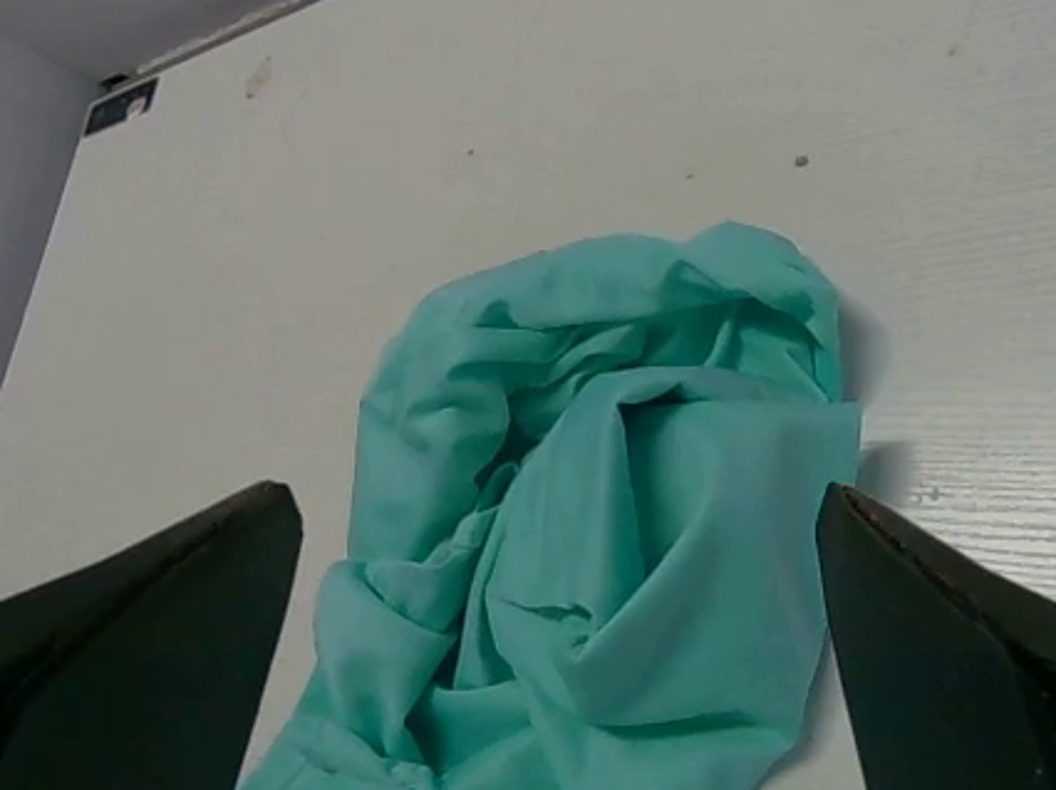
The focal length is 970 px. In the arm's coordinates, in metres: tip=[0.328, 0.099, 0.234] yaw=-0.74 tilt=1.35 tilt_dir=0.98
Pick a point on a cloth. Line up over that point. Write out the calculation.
Cloth: pixel (573, 605)
Where the gripper would land: (962, 677)
Error right in the image ≈ -0.110 m
Error up in the image ≈ 0.026 m
Image right, in the arm's axes = (cos(yaw), sin(yaw)) = (cos(-0.74), sin(-0.74)) = (0.738, -0.674)
Image up, in the arm's axes = (-sin(yaw), cos(yaw)) = (0.674, 0.738)
Move = error right × image right + error up × image up = -0.110 × (0.738, -0.674) + 0.026 × (0.674, 0.738) = (-0.064, 0.093) m
Target = tip + move = (0.328, 0.099) + (-0.064, 0.093) = (0.264, 0.192) m
Distance to move = √((-0.064)² + 0.093²) = 0.113 m
Lined up before moving (within 0.02 m)? 0.113 ≥ 0.02, so no
